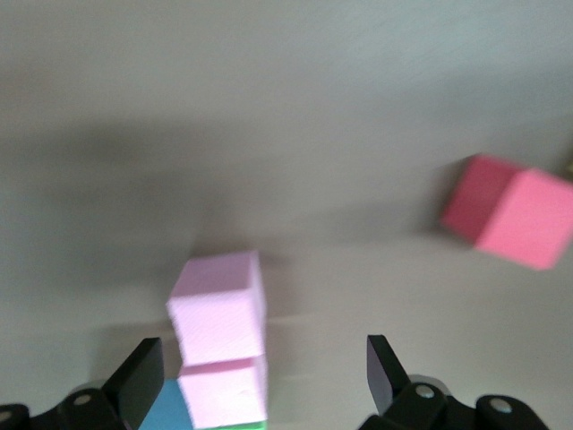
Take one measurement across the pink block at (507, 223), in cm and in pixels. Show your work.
Real size ~ 6.3 cm
Endpoints: (497, 254), (527, 168)
Size in the image = sqrt((527 - 497)**2 + (254 - 168)**2) = 91 px
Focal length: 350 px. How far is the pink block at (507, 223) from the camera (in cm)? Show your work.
Distance from the camera = focal length * real size / size in the image = 350 * 6.3 / 91 = 24.2 cm
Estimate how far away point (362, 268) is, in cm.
31.2
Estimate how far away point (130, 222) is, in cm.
28.8
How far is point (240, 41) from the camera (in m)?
0.245
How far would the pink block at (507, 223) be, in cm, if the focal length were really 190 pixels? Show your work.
Distance from the camera = focal length * real size / size in the image = 190 * 6.3 / 91 = 13.2 cm
